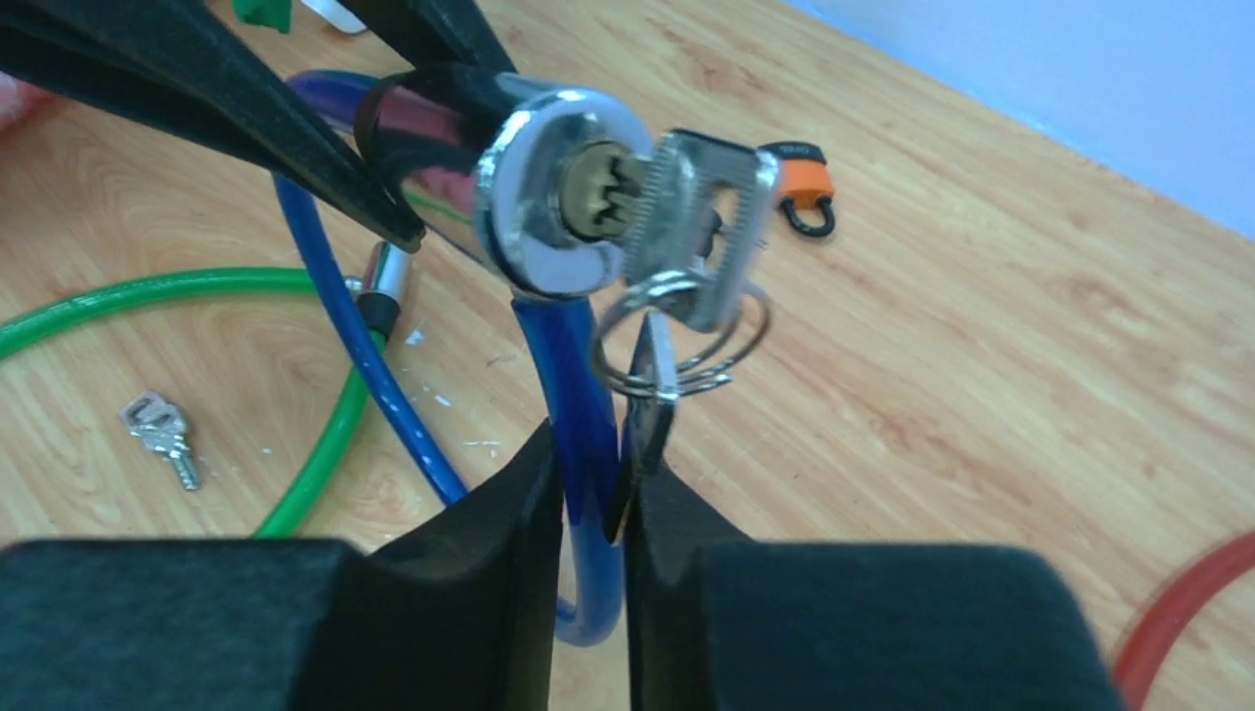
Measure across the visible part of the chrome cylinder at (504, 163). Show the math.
Actual size ≈ 2.2 cm
Edge pixels: (480, 263), (526, 77)
Apparent size = √((526 - 480)² + (263 - 77)²) = 192 px
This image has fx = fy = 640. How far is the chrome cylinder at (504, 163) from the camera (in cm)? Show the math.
Distance from the camera = focal length × actual size / apparent size = 640 × 2.2 / 192 = 7.3 cm
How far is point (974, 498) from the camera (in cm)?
30.6
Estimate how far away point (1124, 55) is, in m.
0.449
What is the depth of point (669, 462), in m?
0.300
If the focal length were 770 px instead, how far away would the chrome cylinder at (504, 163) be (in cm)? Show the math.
Distance from the camera = focal length × actual size / apparent size = 770 × 2.2 / 192 = 8.8 cm
